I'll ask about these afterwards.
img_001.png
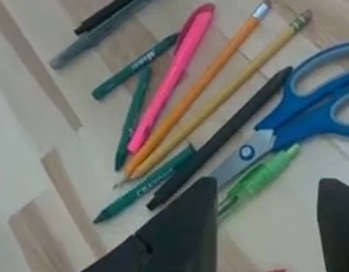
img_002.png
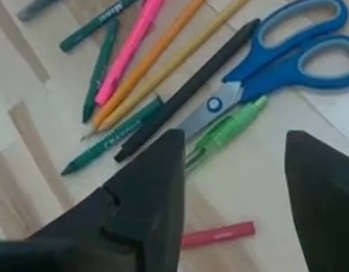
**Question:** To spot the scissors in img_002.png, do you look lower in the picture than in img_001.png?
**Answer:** no

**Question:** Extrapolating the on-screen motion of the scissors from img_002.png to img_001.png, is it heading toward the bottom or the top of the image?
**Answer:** the bottom

